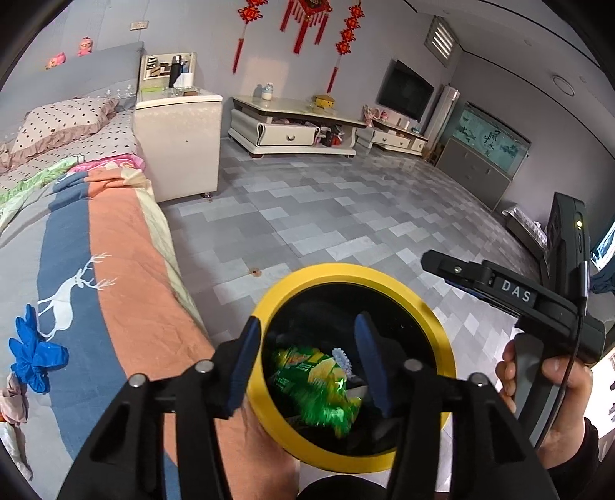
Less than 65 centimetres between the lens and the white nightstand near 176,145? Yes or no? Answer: no
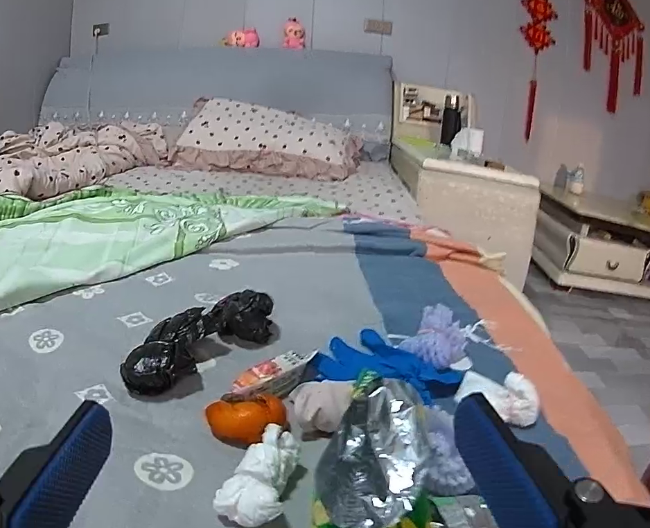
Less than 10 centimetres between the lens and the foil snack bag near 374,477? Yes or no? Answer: no
